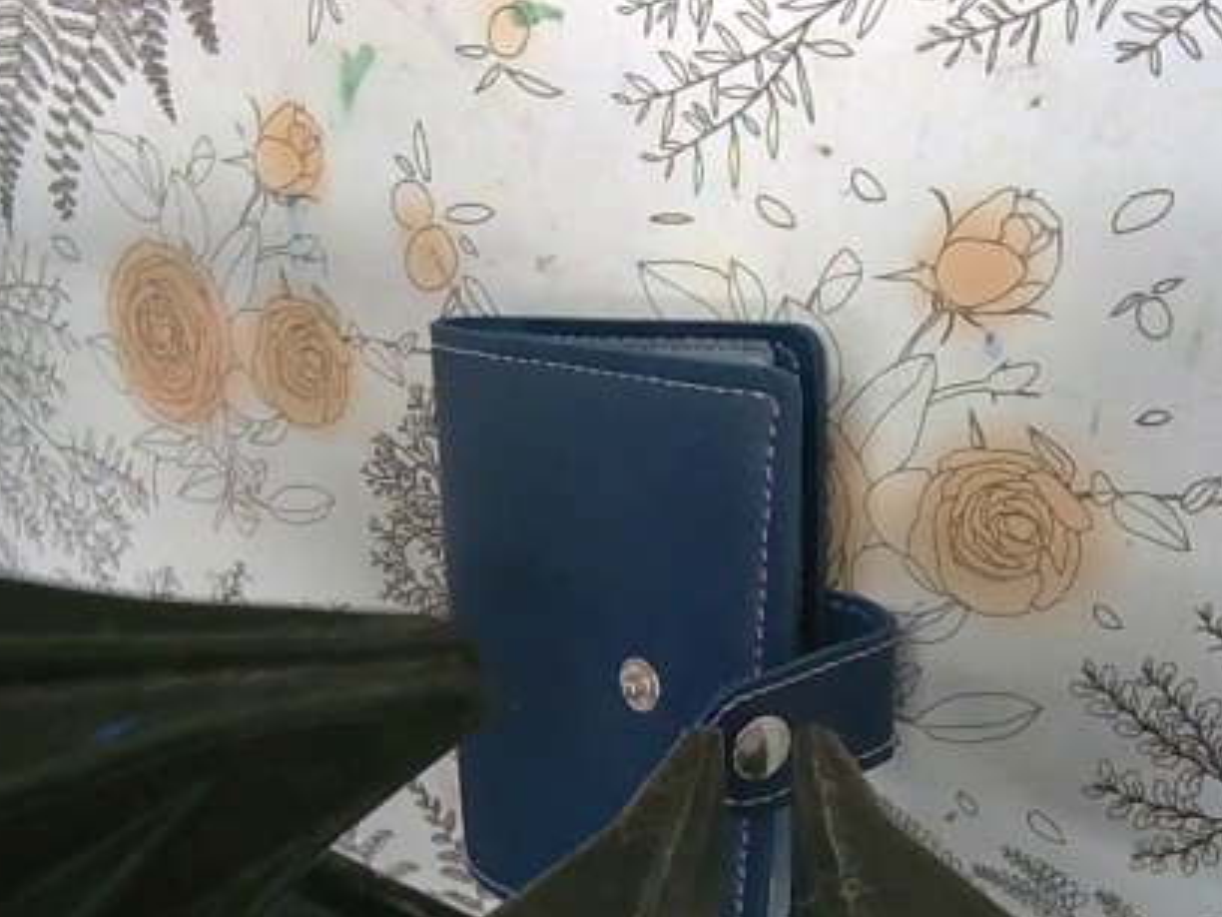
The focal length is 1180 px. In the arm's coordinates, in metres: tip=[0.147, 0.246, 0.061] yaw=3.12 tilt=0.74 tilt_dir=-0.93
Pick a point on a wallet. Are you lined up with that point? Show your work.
Wallet: at (630, 462)
Going straight down, the gripper lands at: (862, 680)
Error right in the image ≈ -0.036 m
Error up in the image ≈ 0.031 m
Image right, in the arm's axes = (cos(yaw), sin(yaw)) = (cos(3.12), sin(3.12)) = (-1.000, 0.022)
Image up, in the arm's axes = (-sin(yaw), cos(yaw)) = (-0.022, -1.000)
Move = error right × image right + error up × image up = -0.036 × (-1.000, 0.022) + 0.031 × (-0.022, -1.000) = (0.035, -0.032) m
Goal = tip + move = (0.147, 0.246) + (0.035, -0.032) = (0.182, 0.214) m
Distance to move = √(0.035² + (-0.032)²) = 0.047 m
Lined up (within 0.02 m)? 0.047 ≥ 0.02, so no
